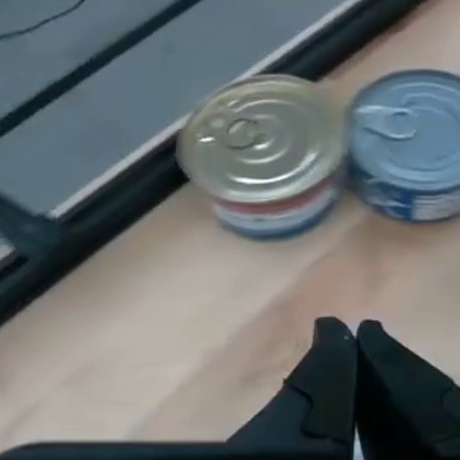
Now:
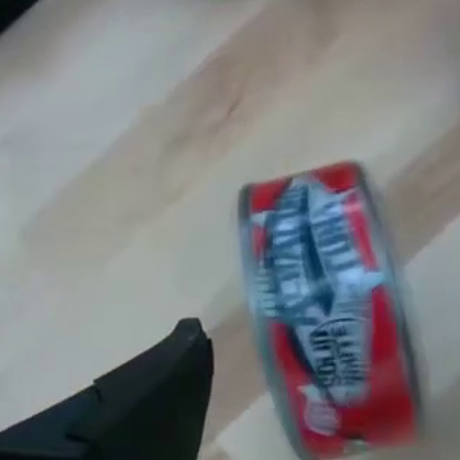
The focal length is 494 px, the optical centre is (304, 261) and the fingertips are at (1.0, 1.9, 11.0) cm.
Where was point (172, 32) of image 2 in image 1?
[235, 277]
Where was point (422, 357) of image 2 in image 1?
out of view
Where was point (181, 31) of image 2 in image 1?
[242, 275]
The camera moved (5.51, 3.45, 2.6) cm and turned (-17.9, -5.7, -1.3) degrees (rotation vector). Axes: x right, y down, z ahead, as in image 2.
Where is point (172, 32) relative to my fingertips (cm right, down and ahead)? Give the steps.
Same point in image 1: (235, 277)
Lens distortion: small
Without the rotation = (235, 277) rotated by (17.9, 5.7, 1.3) degrees = (285, 118)
Disparity in x = 285 - 172 = 113 px
Pixels from centre = 285 - 304 = -19 px
Depth = (focal length * move right - pixels from centre * move ahead) / disparity = (494 * 5.51 - (-19) * 2.6) / 113 = (2721.94 - (-49.4)) / 113 = 2771.34 / 113 = 24.5 cm
Right of the camera ~ -6.6 cm
Down from the camera ~ -11.5 cm
Offset = (right, down, depth) - fingertips = (-6.6, -11.5, 24.5) - (1.0, 1.9, 11.0) = (-7.6, -13.4, 13.5) cm
Would closing now pinch that exact spot? no
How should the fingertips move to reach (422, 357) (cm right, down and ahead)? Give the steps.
Same point in image 1: out of view, so can't triangulate
Depth by eye ~ 18.8 cm
Right of the camera = (x - centre x) * depth / focal length = (422 - 304) * 18.8 / 494 = 4.5 cm
Down from the camera = (y - centre y) * depth / focal length = (357 - 261) * 18.8 / 494 = 3.7 cm
Offset = (right, down, depth) - fingertips = (4.5, 3.7, 18.8) - (1.0, 1.9, 11.0) = (3.5, 1.8, 7.8) cm
Would closing now pinch that exact spot? no
